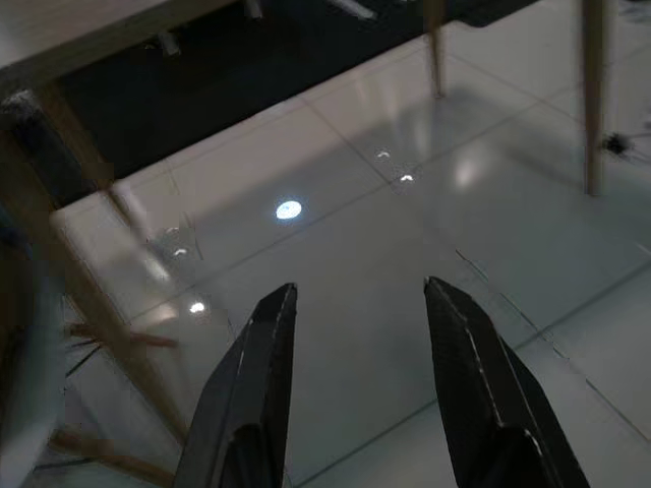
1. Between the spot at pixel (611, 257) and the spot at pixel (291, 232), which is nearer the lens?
the spot at pixel (611, 257)
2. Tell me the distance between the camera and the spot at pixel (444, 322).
0.091 m
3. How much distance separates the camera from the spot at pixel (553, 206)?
0.922 m
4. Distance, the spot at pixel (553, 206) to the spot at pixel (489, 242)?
0.171 m
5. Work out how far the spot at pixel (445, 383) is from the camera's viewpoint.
0.090 m
